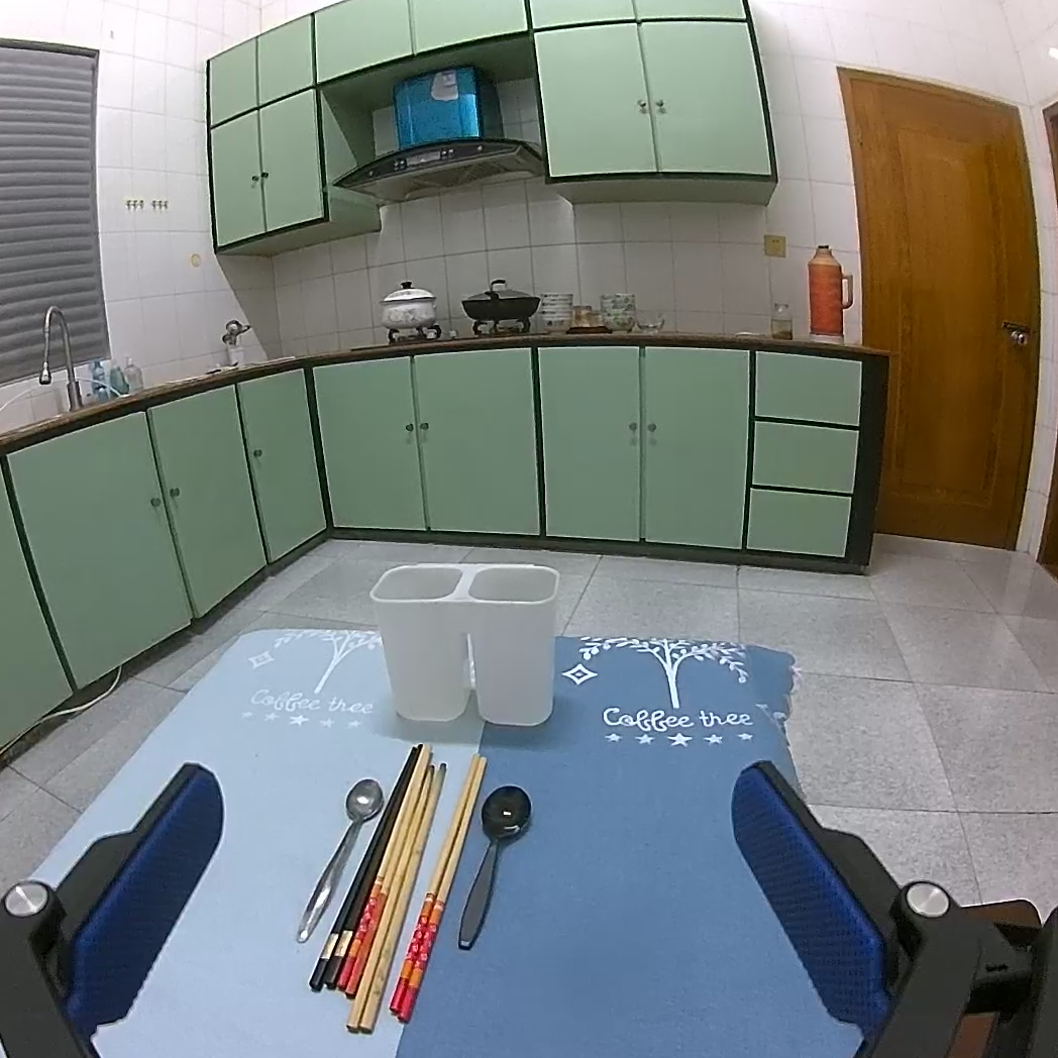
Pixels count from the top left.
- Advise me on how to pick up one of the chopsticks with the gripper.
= Close the jaws gently across the middle of a single chopstick, keeping clear of those lying beside it.
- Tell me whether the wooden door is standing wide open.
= No, the wooden door is closed.
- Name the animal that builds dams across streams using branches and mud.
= The beaver
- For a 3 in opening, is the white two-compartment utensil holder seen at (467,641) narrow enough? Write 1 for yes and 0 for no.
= 0
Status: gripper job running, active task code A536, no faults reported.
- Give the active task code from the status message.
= A536
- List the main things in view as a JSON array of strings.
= ["utensil holder", "chopsticks", "spoons", "tablecloth", "cabinets", "range hood", "pot", "pan", "bowls", "thermos flask", "faucet", "door", "window blind"]
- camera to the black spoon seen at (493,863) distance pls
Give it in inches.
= 15.3
